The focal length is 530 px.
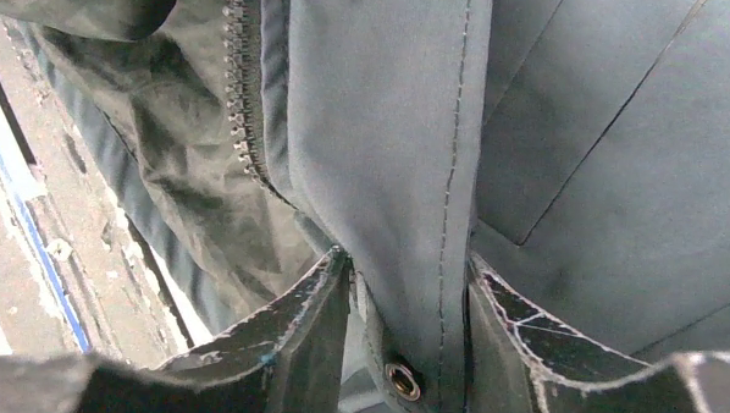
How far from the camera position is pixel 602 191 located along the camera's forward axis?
0.531ft

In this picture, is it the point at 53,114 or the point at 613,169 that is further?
the point at 53,114

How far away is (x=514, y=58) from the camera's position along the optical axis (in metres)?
0.166

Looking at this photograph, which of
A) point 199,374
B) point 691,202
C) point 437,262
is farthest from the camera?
point 691,202

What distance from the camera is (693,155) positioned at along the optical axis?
0.480 feet

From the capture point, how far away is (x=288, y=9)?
0.123 metres

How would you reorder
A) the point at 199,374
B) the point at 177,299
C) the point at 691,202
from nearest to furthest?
1. the point at 199,374
2. the point at 691,202
3. the point at 177,299

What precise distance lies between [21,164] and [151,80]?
11.2 cm

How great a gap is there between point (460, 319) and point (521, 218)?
0.073 metres

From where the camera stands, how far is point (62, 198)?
279 mm

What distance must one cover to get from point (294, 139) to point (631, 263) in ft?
0.360

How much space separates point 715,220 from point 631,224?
0.023m

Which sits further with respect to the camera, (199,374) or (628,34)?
(628,34)

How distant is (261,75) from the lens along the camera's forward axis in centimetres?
12.5

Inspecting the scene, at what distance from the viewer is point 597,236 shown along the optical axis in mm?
164

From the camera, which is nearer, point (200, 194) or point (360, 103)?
point (360, 103)

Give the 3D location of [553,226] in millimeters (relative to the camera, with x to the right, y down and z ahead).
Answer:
(64, 7, 173)

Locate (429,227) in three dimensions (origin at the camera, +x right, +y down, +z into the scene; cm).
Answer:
(1.5, 0.5, 12.0)

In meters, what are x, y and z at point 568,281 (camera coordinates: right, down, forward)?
(0.068, 0.025, 0.172)

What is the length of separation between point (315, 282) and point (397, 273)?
0.064 ft

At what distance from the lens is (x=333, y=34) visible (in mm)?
123

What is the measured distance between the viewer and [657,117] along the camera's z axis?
0.493 feet

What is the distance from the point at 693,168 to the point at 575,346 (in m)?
0.098
